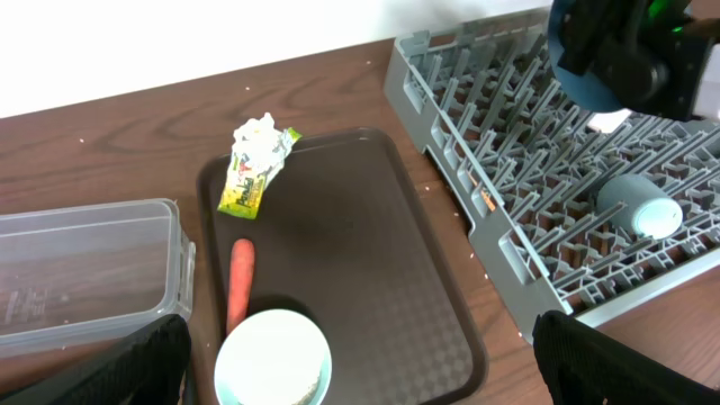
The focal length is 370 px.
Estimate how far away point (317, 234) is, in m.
0.51
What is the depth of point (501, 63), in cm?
66.4
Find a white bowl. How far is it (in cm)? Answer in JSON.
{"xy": [273, 361], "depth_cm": 41.1}
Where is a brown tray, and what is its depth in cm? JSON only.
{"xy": [351, 266], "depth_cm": 48.9}
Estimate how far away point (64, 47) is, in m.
0.51
